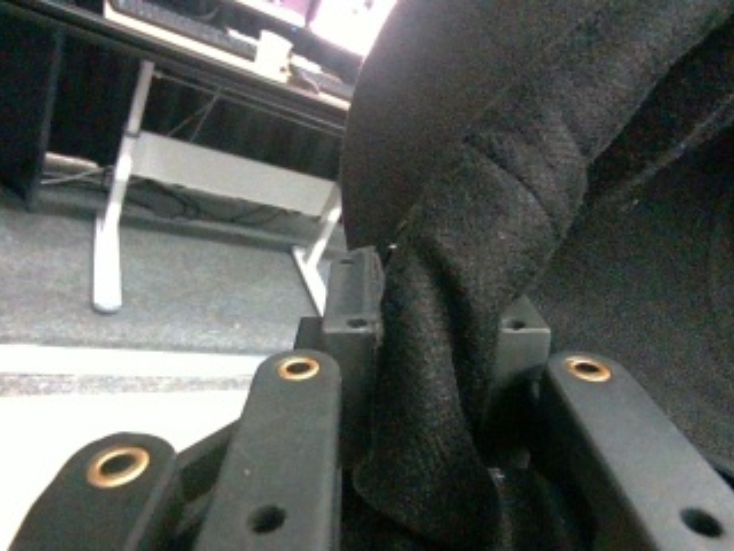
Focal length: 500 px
Query: Range to the point at <86, 81>, in feet? Roughly is fine.
Result: 6
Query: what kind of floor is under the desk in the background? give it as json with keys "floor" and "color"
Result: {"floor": "carpet", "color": "grey"}
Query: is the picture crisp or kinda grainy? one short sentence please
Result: the picture is kinda grainy and soft.
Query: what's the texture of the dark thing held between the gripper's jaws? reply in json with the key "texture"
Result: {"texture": "soft and fuzzy, like fabric"}
Query: How far away does the point at <118, 187> sit from the point where this was shot, in feet? Roughly is fine.
Result: 5
Query: Is the spot at <455, 345> at less than 0.11 feet from the camera?
Result: no
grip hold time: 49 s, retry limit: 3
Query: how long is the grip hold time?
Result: 49 seconds
Query: nearer the camera? the point at <221, 233> or the point at <33, 324>
Result: point at <33, 324>
